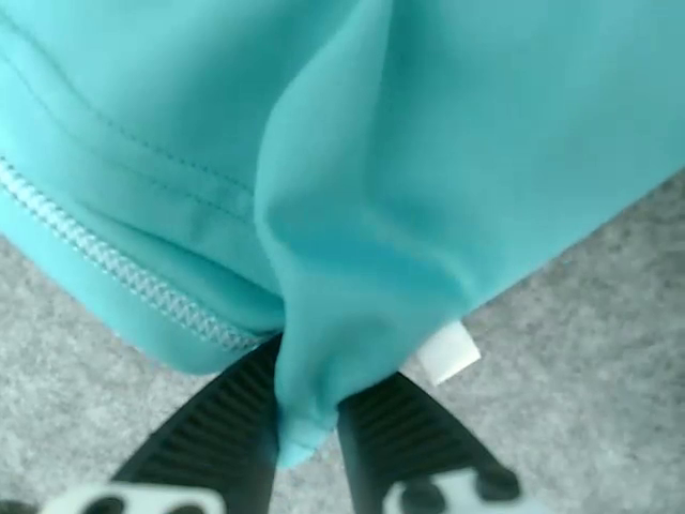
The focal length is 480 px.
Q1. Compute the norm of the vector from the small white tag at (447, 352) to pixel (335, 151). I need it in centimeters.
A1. 5.7 centimeters

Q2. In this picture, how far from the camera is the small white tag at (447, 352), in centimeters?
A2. 12.2 centimeters

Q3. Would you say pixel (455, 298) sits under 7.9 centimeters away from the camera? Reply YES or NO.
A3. NO

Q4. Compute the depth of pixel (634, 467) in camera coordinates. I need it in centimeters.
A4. 13.7 centimeters

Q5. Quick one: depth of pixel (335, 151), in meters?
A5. 0.105 meters

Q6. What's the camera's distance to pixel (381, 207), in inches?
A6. 4.4 inches

